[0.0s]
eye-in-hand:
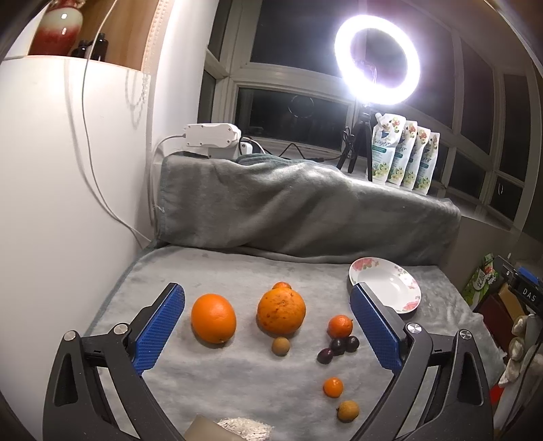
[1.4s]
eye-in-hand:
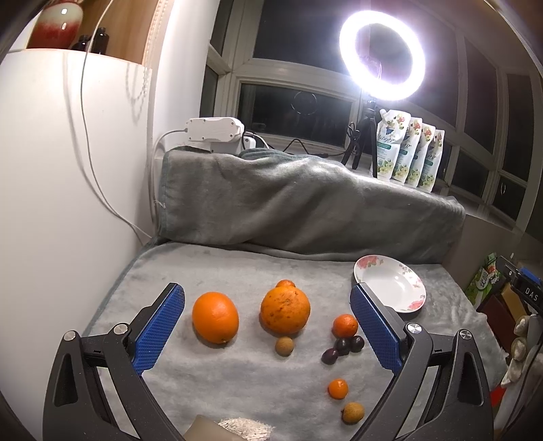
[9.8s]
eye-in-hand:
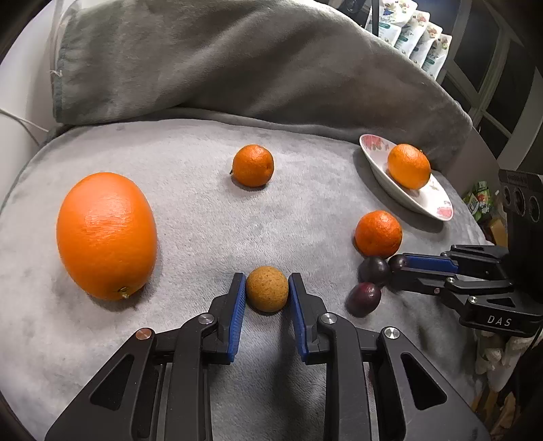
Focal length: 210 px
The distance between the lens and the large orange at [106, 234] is 7.2 cm.
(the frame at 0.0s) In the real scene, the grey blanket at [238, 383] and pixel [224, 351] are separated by 5.3 cm, point to point.
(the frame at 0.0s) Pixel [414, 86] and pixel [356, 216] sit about 42.5 cm from each other.
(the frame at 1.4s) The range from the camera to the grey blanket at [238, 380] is 20.3 cm.
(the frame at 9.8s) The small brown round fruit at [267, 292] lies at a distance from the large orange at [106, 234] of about 8.5 cm.
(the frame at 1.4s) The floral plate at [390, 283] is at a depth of 39.3 cm.
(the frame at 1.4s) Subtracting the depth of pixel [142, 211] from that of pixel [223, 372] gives -18.8 cm.
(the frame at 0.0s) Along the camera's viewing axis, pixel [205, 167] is 39.7 cm out.
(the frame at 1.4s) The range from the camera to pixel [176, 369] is 19.8 cm.
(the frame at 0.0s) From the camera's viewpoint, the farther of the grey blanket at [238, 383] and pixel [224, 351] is pixel [224, 351].
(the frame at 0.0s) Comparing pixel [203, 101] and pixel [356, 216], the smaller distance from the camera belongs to pixel [356, 216].
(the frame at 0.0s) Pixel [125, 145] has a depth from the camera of 29.8 cm.
